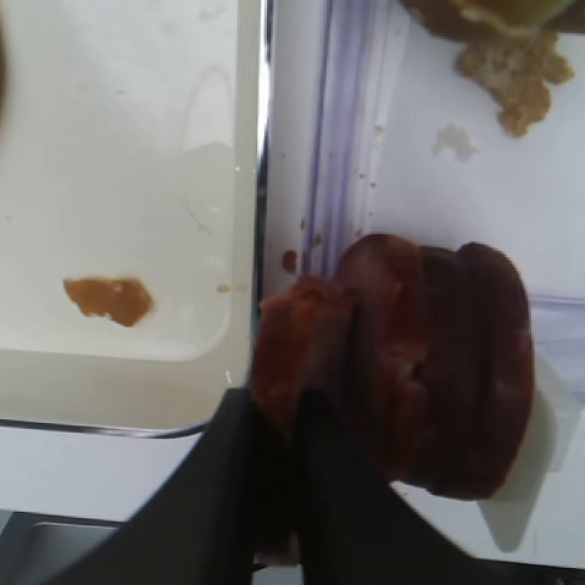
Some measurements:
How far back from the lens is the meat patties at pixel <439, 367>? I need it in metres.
Approx. 0.119 m.
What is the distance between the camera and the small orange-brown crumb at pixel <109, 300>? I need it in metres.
Approx. 0.179 m.
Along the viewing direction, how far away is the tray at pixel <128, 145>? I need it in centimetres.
Approx. 16.1 cm.
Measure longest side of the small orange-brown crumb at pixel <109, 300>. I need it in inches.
Approx. 1.0 in.
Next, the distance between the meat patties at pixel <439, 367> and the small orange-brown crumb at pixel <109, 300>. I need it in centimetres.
Approx. 10.3 cm.
